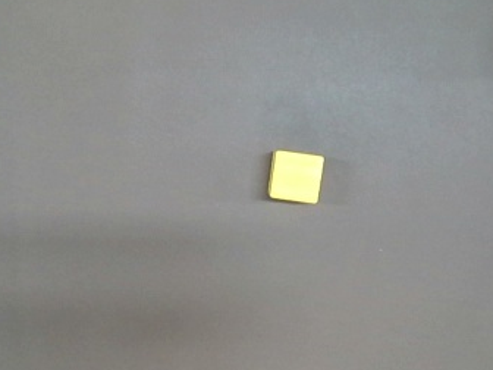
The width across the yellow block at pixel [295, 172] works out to 53mm.
